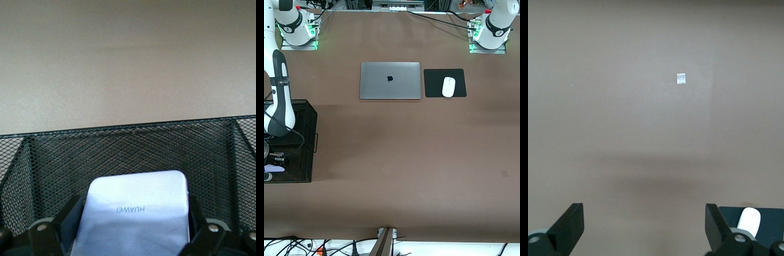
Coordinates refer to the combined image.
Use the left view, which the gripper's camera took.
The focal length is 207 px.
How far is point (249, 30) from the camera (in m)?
0.259
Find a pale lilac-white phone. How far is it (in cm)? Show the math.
Pixel: (137, 197)
Edges: (82, 213), (189, 213)
Apparent size = 189 - 82 = 107 px
True size: about 6.9 cm
Distance from the camera = focal length * true size / apparent size = 207 * 6.9 / 107 = 13.3 cm
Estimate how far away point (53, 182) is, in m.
0.237
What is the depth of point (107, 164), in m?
0.243
